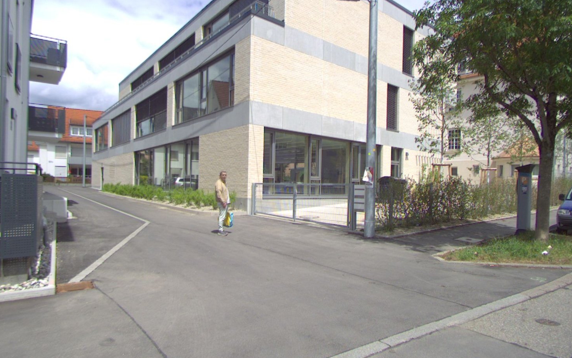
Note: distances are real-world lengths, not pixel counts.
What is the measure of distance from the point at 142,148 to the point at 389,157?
1722 cm

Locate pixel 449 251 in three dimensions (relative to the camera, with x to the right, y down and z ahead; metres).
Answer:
(3.41, 1.47, 8.49)

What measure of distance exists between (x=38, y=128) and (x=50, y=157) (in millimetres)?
41299

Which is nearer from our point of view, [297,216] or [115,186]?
[297,216]

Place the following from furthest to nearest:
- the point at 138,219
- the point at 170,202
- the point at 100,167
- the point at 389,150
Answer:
the point at 100,167, the point at 389,150, the point at 170,202, the point at 138,219

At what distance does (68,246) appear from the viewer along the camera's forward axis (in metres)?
7.76

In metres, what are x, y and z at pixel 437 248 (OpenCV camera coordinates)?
(3.37, 1.49, 9.01)

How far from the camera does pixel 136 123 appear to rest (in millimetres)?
29798

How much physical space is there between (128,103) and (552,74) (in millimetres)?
29289

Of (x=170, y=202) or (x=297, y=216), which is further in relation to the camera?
(x=170, y=202)

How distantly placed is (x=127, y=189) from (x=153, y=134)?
4.11 meters

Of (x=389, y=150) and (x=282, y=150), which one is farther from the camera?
(x=282, y=150)

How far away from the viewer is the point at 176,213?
15602mm

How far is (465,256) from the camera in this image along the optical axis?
25.9ft

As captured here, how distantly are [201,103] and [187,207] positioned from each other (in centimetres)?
641

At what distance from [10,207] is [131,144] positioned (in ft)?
90.1

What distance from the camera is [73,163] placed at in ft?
169

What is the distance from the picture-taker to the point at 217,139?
18.2 metres

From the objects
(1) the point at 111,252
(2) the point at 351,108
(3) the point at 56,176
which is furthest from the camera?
(3) the point at 56,176

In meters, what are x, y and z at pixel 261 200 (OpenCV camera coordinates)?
(-1.03, 0.84, 15.93)

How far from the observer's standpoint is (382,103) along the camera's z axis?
22.8 m

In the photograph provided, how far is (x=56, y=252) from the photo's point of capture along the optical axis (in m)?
6.76

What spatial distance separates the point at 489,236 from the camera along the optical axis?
1099 centimetres
